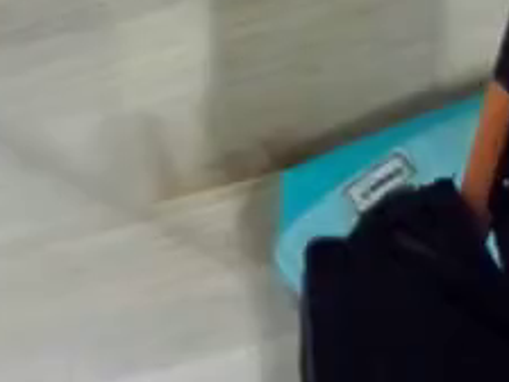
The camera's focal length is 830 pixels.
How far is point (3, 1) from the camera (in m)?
0.379
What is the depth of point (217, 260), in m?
0.427
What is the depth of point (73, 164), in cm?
40.4
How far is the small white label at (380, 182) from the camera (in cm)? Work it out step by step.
Actual size ~ 3.2 cm
Endpoints: (351, 202), (410, 162)
Apparent size = sqrt((410 - 351)**2 + (202 - 162)**2) = 71 px
Distance = focal length * actual size / apparent size = 830 * 3.2 / 71 = 37.4 cm
